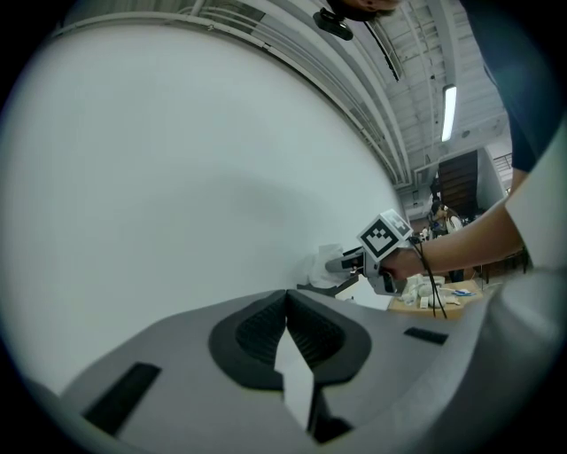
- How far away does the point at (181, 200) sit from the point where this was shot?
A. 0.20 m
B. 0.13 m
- A
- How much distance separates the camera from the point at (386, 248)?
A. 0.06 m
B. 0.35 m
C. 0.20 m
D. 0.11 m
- C
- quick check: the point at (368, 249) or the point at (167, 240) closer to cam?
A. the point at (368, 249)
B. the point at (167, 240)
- B
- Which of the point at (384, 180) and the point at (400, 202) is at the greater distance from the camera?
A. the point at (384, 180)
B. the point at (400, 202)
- B
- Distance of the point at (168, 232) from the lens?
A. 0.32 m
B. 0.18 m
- B
